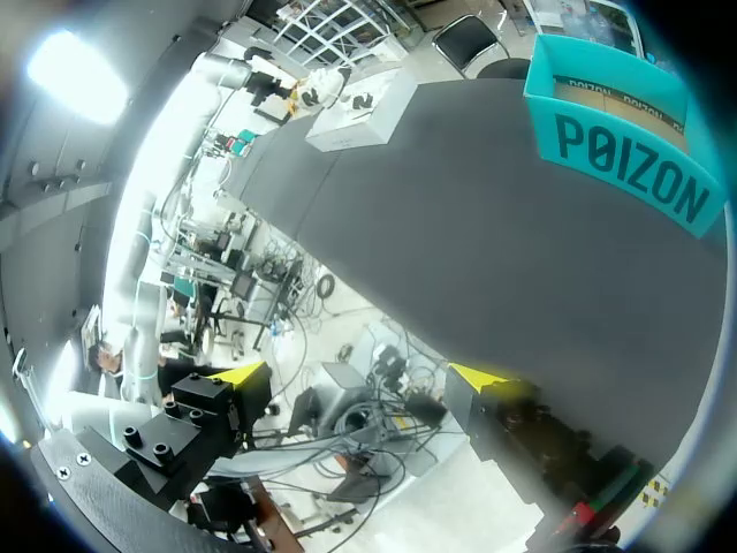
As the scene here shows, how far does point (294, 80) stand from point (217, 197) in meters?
2.91

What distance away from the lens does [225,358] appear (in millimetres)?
3078

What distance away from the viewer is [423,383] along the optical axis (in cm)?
104.8

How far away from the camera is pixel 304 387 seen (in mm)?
1767

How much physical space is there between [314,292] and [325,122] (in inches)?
54.89

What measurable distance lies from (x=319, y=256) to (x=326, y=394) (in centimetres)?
79.0

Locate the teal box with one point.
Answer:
(621,173)

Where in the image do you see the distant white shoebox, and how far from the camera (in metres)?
(358,115), 0.750 metres

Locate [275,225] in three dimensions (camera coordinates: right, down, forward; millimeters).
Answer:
(-371, -237, 1006)

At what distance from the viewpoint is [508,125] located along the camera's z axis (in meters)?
0.39

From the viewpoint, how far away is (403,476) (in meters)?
0.72

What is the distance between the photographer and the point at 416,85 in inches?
24.35

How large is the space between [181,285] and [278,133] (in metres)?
1.64

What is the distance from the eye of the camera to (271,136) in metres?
1.69

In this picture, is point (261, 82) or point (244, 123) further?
point (244, 123)

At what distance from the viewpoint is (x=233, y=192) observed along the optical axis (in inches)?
77.87

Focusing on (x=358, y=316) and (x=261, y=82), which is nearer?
(x=261, y=82)

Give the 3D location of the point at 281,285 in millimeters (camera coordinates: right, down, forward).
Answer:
(-728, 54, 2168)

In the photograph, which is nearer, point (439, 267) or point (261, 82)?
point (439, 267)
